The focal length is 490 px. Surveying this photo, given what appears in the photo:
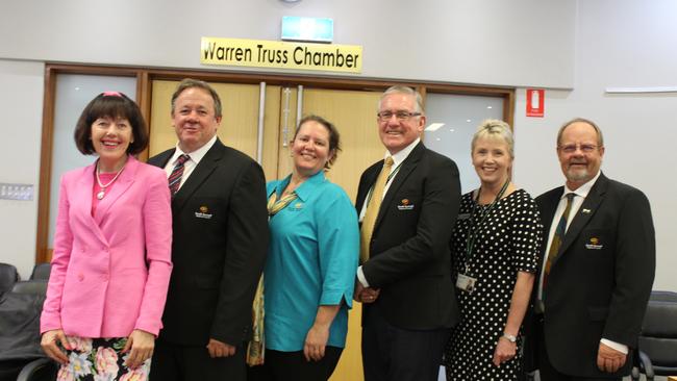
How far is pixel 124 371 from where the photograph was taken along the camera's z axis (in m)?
1.48

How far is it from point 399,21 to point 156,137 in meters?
2.22

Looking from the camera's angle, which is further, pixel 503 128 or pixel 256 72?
pixel 256 72

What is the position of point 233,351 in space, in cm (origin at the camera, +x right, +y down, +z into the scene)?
(-36, 55, 167)

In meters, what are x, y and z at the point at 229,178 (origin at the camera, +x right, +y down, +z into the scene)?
(-0.38, -0.04, 1.73)

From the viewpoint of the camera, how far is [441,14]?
4.05 metres

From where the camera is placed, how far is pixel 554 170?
13.6 ft

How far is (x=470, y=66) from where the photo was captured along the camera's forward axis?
405 centimetres

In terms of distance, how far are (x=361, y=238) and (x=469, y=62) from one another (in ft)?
8.34

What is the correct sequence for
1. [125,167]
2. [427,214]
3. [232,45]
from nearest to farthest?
1. [125,167]
2. [427,214]
3. [232,45]

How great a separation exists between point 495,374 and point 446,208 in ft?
2.30

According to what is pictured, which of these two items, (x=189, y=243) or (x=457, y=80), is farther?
(x=457, y=80)

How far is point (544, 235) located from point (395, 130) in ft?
2.77

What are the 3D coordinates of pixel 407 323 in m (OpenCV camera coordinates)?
(0.27, 0.51, 1.88)

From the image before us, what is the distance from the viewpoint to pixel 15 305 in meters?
2.62

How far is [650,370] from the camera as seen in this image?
2.62 meters

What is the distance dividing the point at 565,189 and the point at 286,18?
2.60 m

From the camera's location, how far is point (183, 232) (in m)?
1.67

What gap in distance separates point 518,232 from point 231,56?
2.75m

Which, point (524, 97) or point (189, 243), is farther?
point (524, 97)

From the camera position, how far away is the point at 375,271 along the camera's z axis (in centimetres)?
187

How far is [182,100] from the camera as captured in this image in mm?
1818

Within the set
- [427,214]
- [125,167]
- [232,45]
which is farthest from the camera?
[232,45]
